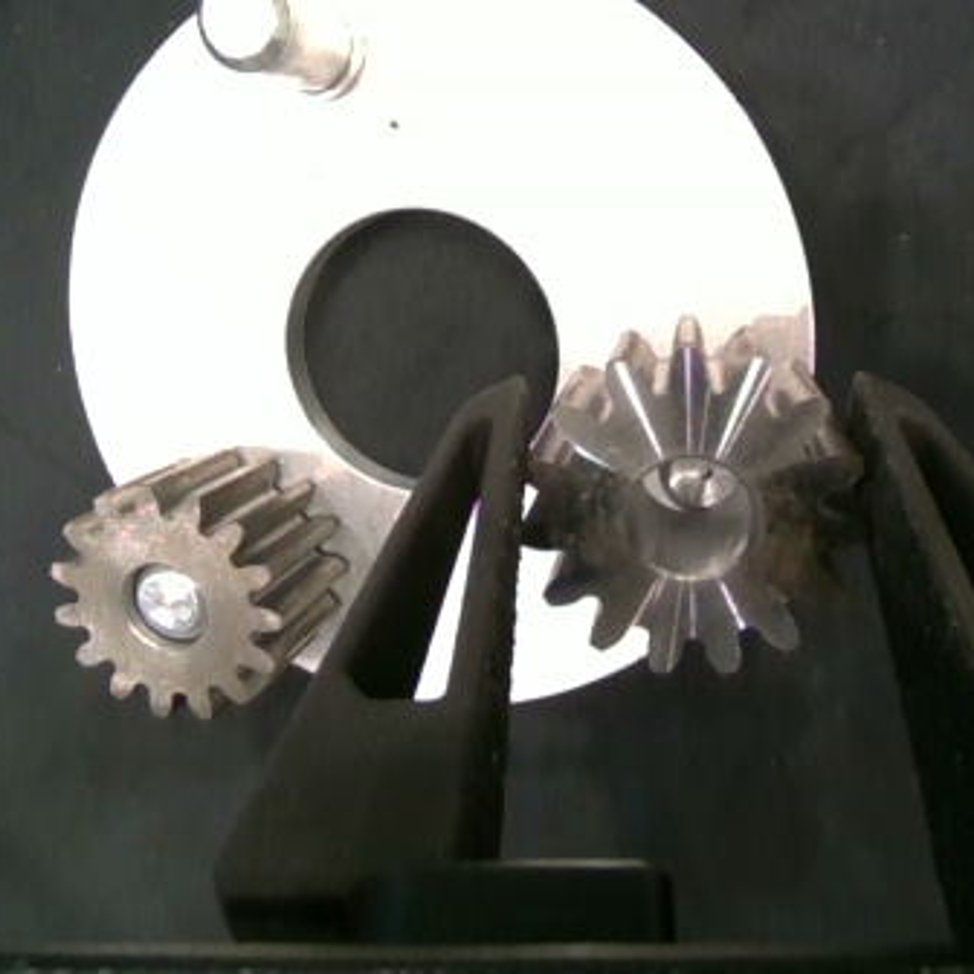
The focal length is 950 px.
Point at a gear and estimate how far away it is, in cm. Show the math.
Location: (201, 572)
Endpoints: (110, 661), (284, 487)
Apparent size = √((284 − 110)² + (661 − 487)²) = 246 px
Real size ≈ 4.0 cm
Depth = focal length × real size ÷ apparent size = 950 × 4.0 ÷ 246 = 15.4 cm
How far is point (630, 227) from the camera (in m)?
0.156
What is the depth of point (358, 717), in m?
0.073
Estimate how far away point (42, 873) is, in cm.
22.0
